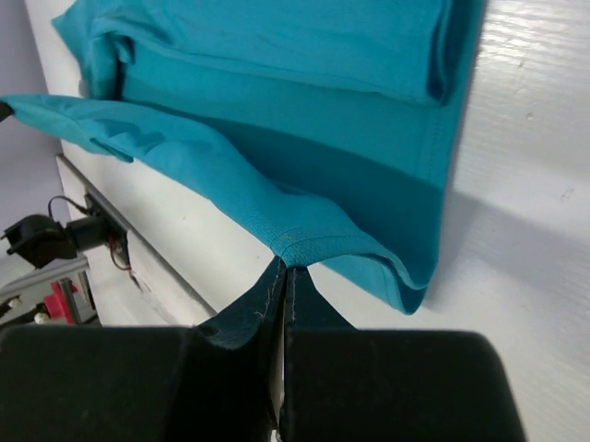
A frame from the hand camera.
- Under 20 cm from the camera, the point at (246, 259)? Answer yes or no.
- No.
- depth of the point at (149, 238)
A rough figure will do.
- 57 cm.
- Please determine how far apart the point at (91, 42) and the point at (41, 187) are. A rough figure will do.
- 62 cm.
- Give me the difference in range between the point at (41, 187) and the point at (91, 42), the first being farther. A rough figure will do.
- 46 cm.
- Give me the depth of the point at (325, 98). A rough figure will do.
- 23 cm.
